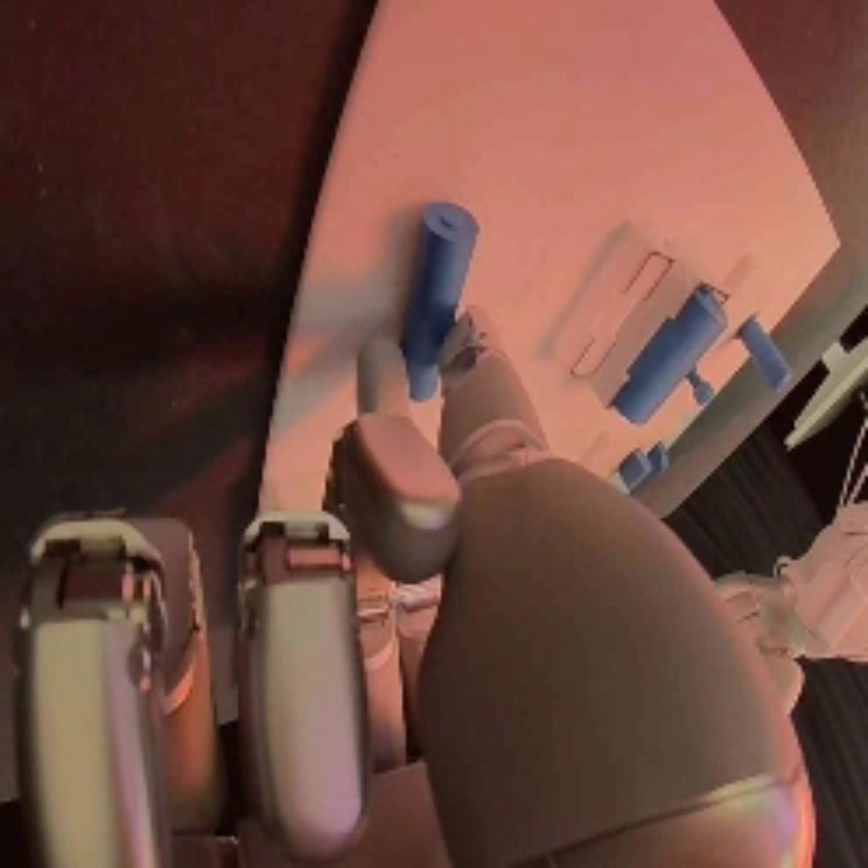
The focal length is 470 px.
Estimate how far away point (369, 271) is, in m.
0.120
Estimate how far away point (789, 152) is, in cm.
17.7
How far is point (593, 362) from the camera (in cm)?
19.7
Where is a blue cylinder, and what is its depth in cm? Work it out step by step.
Position in the image: (673, 351)
Endpoints: (619, 412), (720, 301)
Size in the image = sqrt((720 - 619)**2 + (412 - 301)**2) = 150 px
Physical size ~ 6.3 cm
Depth = focal length * physical size / size in the image = 470 * 6.3 / 150 = 19.7 cm
